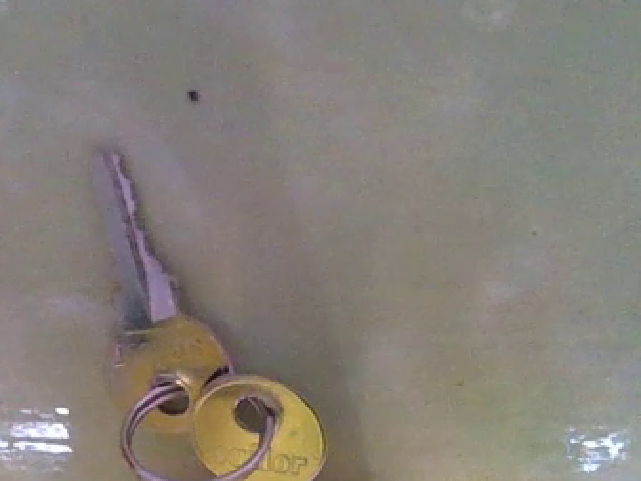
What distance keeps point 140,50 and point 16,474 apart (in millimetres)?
54

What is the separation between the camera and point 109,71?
2.83 inches

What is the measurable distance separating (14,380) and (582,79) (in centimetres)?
6.9

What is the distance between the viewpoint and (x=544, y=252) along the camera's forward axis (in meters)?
0.08

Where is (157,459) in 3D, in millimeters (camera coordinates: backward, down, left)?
(-86, 26, 19)

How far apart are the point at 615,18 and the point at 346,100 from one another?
1.01 inches

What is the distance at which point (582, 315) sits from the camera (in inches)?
3.20

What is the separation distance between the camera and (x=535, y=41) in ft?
0.24

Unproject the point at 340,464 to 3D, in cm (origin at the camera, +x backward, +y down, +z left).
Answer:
(-8.7, 2.7, -0.2)

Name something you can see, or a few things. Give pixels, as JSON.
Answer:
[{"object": "ring", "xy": [170, 434]}]

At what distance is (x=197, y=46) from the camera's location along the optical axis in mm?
71

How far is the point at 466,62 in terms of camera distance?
0.237ft

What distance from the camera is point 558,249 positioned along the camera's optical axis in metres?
0.08

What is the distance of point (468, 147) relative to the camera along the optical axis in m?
0.07
